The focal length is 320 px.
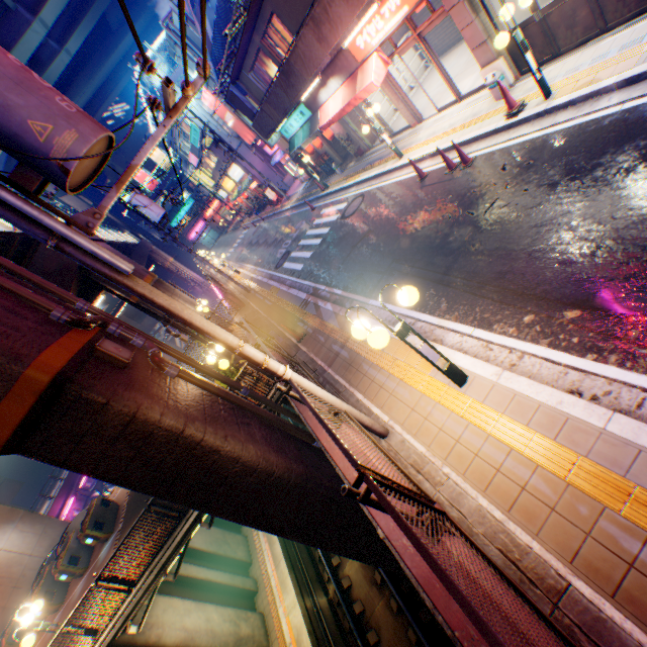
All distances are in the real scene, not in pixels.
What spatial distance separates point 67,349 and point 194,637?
11.9 metres

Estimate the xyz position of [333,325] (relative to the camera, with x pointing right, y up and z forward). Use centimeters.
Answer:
(29, -5, 960)

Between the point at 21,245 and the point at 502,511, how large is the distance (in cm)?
1924

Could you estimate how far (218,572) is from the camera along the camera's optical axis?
13.9 metres

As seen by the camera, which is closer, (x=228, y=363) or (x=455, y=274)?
(x=455, y=274)

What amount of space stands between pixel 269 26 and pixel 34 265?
14.7 metres

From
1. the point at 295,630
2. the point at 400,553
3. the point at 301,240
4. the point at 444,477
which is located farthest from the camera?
the point at 301,240

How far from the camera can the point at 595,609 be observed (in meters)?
2.90

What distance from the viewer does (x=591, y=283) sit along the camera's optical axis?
474cm

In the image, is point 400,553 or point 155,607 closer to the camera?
point 400,553

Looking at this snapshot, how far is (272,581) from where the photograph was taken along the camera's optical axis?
1410 cm

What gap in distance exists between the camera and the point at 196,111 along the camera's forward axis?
2786cm

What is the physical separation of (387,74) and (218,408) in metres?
13.6

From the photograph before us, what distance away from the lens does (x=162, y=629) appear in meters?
10.6

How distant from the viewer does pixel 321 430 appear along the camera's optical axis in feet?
18.4

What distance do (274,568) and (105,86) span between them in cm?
6332

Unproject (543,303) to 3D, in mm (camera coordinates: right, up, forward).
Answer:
(3497, 313, 5145)

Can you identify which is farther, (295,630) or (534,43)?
(295,630)

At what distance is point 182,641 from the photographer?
10.8 metres

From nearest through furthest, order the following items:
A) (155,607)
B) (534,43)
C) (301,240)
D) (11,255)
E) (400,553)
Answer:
(400,553)
(534,43)
(155,607)
(11,255)
(301,240)

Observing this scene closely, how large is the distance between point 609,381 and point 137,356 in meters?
7.83

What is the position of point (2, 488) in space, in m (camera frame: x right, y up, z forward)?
(-47.38, -24.40, 47.75)

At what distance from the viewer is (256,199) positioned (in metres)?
37.7
